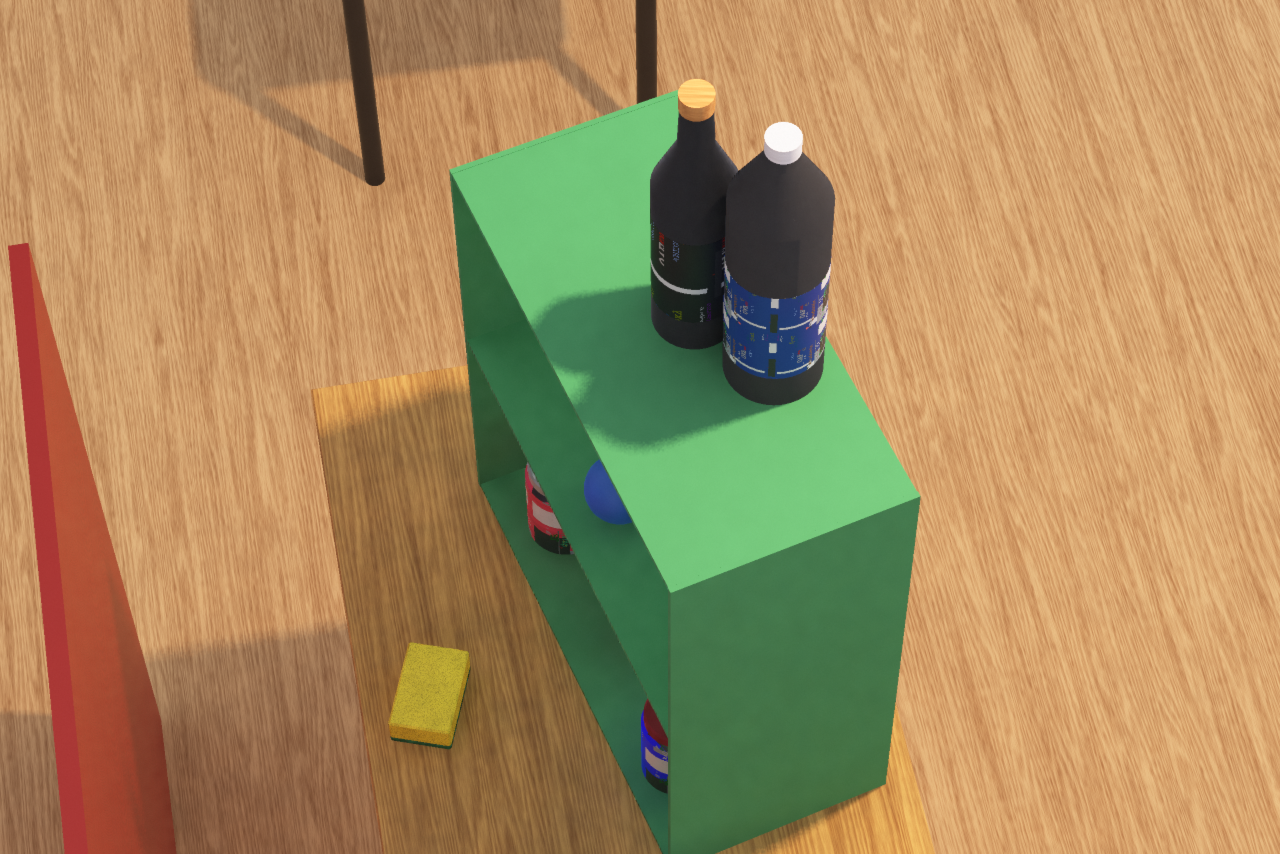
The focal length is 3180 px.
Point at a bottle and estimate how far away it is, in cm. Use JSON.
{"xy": [777, 271], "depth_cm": 257.1}
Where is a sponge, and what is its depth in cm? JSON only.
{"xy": [429, 695], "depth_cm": 313.4}
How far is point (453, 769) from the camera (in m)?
3.128
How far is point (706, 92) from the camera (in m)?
2.536
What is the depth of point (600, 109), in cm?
445.5
